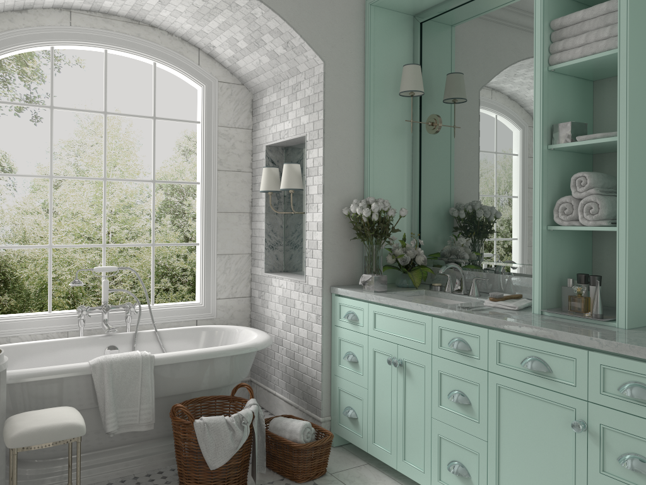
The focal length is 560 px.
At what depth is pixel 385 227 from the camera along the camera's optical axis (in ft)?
12.8

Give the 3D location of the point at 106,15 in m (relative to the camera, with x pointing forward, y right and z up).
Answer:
(4.36, -1.69, 1.59)

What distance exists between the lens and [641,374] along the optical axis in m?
2.14

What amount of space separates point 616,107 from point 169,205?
7992mm

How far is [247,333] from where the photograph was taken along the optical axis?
434 centimetres

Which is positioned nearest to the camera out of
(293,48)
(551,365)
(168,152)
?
(551,365)

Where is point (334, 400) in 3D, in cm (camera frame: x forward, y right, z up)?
(398, 8, -129)

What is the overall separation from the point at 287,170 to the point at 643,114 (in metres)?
2.43

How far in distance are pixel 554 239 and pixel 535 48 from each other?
995 mm

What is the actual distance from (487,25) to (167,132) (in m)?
7.10

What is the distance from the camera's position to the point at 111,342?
4.11 metres

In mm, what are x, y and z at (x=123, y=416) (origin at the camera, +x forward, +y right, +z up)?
(3329, -1189, -1175)

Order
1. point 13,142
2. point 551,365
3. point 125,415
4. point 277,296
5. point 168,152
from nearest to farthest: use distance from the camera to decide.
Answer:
point 551,365 → point 125,415 → point 277,296 → point 13,142 → point 168,152

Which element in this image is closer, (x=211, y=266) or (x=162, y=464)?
(x=162, y=464)

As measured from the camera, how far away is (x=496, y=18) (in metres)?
3.67

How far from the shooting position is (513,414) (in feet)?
8.70

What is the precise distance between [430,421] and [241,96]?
10.4 ft

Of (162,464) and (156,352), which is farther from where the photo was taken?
(156,352)

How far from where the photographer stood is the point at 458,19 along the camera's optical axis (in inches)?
156

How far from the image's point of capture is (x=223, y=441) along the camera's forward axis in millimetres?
3082

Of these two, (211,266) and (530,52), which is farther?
(211,266)

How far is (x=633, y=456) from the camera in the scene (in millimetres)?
2158

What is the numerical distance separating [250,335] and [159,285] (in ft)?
19.1
